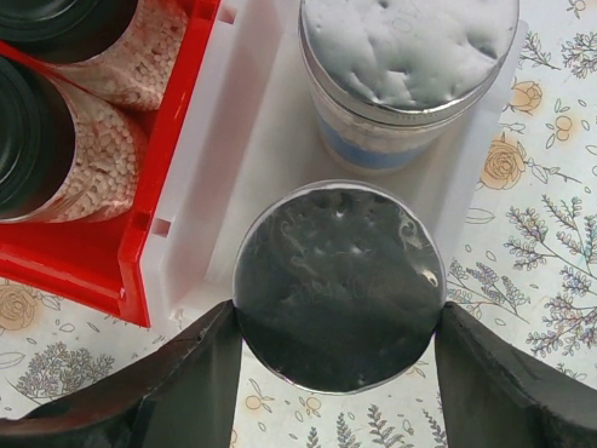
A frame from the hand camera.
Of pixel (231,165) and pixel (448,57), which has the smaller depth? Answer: pixel (448,57)
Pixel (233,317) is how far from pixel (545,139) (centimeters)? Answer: 22.2cm
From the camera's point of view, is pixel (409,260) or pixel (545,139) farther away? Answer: pixel (545,139)
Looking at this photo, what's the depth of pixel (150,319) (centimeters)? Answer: 25.4cm
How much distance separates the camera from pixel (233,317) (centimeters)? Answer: 13.2cm
